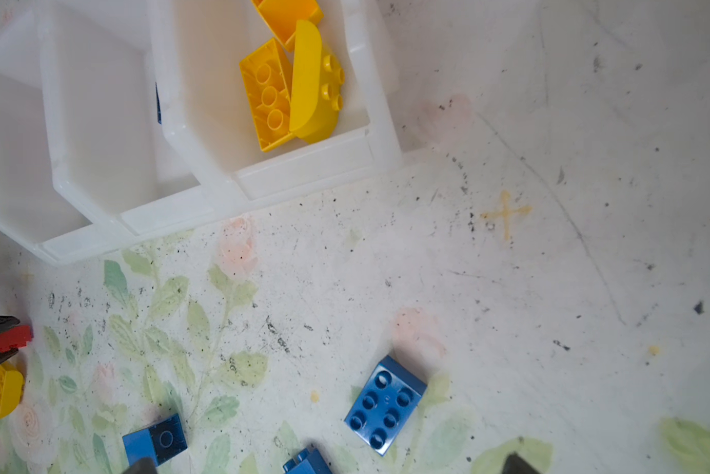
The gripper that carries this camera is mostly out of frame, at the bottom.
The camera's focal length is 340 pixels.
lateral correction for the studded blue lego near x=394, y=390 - Right.
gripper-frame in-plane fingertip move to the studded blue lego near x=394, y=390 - Right: 39mm, then down: 67mm.
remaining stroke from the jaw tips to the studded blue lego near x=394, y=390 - 99mm.
